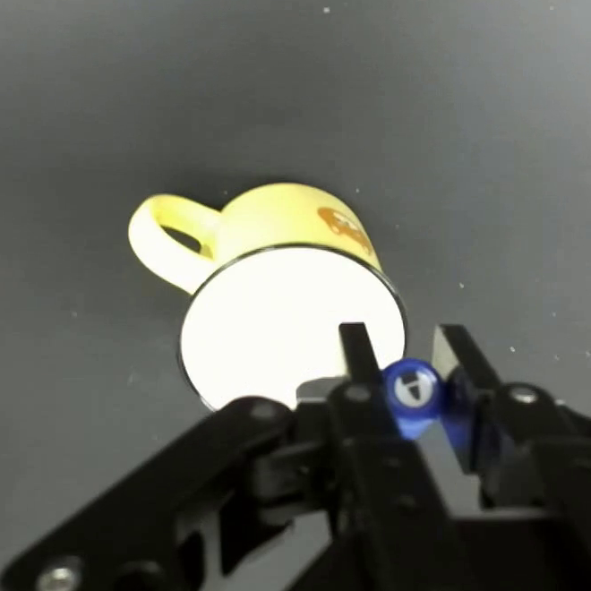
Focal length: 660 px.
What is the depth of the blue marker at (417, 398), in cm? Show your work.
Physical size: about 1.6 cm
Edges: (399, 360), (430, 424)
Size in the image = sqrt((430 - 399)^2 + (424 - 360)^2) = 71 px
Depth = focal length * physical size / size in the image = 660 * 1.6 / 71 = 14.9 cm
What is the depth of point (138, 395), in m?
0.386
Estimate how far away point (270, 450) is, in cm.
11.4
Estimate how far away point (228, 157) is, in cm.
31.6
